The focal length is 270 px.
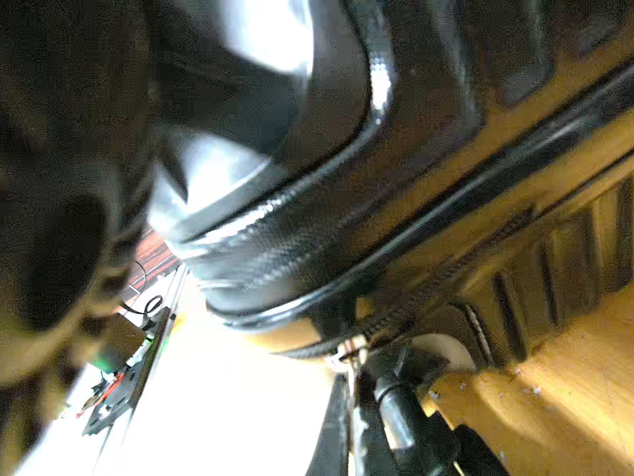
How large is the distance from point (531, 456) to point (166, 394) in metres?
0.338

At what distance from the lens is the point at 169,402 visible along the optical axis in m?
0.299

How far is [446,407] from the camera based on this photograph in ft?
0.466

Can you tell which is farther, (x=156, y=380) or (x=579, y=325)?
(x=156, y=380)

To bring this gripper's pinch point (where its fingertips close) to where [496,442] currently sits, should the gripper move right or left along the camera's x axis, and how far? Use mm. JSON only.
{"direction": "right", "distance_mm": 77}

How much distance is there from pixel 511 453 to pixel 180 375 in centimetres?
32.8

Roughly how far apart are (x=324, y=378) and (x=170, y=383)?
0.723ft

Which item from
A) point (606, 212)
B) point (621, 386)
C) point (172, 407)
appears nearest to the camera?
point (606, 212)

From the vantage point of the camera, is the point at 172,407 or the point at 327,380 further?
the point at 172,407

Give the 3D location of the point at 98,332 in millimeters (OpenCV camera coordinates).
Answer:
(-52, 21, 68)

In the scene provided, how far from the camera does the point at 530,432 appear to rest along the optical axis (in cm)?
11.5

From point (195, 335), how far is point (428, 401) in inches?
12.60

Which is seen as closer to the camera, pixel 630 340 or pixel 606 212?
pixel 606 212

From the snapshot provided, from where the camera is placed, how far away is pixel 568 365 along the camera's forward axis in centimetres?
12.3

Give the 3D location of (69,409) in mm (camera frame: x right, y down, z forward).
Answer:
(-320, 209, 379)

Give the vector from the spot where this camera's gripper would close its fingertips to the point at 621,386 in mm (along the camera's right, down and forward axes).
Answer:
(127, 11, 12)

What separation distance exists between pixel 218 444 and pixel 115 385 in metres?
0.251

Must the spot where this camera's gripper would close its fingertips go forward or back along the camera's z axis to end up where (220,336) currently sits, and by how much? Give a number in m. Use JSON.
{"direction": "forward", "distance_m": 0.241}

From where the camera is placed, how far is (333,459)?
0.061 metres

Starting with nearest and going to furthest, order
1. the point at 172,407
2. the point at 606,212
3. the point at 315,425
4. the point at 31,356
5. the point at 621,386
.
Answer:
the point at 31,356
the point at 606,212
the point at 621,386
the point at 315,425
the point at 172,407

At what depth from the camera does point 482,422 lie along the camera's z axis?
129mm

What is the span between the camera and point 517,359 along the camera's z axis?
0.379 ft

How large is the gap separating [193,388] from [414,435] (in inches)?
10.91

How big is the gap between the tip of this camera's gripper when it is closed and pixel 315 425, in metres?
0.109

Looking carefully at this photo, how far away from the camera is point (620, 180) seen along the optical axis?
0.246 ft

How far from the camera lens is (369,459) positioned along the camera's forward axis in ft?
0.197

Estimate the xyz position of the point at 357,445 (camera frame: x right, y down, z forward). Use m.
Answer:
(0.010, 0.047, 0.065)
